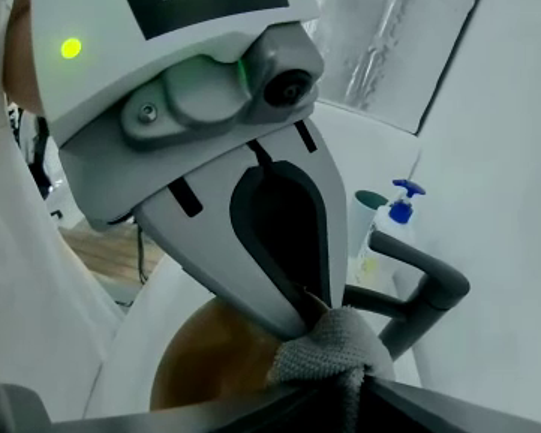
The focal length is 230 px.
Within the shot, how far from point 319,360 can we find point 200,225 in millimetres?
78

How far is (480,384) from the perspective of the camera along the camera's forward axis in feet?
0.417

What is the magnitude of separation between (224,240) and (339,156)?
1.707ft

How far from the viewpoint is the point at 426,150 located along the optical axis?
449 mm

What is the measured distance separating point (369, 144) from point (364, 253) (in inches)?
12.32

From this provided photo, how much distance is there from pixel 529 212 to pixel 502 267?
0.074 metres

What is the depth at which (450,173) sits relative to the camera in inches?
12.90

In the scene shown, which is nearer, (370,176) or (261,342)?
(261,342)

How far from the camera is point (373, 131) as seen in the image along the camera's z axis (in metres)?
0.499

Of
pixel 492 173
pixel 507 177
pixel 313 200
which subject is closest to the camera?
pixel 313 200

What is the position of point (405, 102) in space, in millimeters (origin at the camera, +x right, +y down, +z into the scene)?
(322, -314, 498)

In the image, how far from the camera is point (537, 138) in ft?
0.483

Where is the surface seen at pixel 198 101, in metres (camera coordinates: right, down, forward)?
(-0.023, -0.036, 0.071)

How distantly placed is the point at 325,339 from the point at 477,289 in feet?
0.810

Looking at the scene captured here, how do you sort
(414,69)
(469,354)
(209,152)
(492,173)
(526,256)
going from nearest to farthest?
(209,152)
(526,256)
(469,354)
(492,173)
(414,69)

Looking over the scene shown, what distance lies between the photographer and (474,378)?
0.138 metres

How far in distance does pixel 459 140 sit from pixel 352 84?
0.309 meters

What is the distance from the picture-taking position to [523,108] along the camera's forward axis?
0.571ft

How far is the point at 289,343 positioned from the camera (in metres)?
0.102

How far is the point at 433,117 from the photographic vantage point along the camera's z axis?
1.466 feet

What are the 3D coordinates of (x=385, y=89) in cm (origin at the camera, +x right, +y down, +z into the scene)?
(26.6, -33.9, 50.1)

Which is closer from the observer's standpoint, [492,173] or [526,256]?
[526,256]

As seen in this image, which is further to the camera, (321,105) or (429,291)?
(321,105)
